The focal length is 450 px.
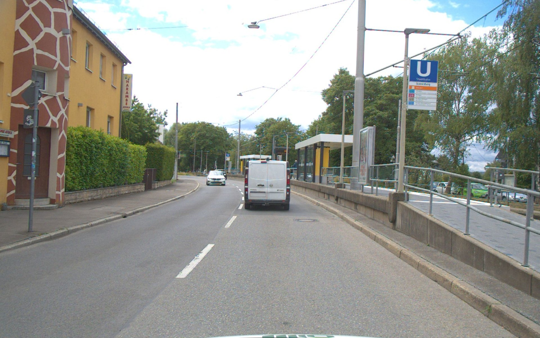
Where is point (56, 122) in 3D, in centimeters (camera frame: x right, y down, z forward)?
(-693, -131, 1444)

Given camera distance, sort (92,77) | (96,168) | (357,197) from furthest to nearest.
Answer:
(92,77)
(96,168)
(357,197)

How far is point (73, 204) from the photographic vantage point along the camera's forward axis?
54.1ft

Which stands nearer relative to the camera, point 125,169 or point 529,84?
point 125,169

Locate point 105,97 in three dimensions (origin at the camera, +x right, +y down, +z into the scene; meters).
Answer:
(-10.27, -4.02, 27.70)

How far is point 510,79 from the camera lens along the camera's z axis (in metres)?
27.0

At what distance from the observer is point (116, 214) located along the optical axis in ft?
48.4

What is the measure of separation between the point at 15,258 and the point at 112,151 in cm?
1302

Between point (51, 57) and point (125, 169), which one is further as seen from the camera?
point (125, 169)

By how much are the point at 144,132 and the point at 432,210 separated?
109 feet

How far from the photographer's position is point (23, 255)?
787 cm

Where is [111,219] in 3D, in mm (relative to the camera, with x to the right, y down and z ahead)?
(-4863, 1519, 13563)

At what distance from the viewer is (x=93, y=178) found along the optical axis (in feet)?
60.3

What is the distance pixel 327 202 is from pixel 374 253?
12362mm

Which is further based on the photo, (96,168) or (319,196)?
(319,196)

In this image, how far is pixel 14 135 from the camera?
525 inches

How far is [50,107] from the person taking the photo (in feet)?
46.5

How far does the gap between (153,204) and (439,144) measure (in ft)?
93.3

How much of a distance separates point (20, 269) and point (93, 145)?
11449mm

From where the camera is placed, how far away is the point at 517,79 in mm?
27134

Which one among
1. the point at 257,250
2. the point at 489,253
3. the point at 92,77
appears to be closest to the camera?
the point at 489,253

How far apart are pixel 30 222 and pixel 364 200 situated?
9645 millimetres

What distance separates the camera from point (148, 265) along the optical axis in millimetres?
7165
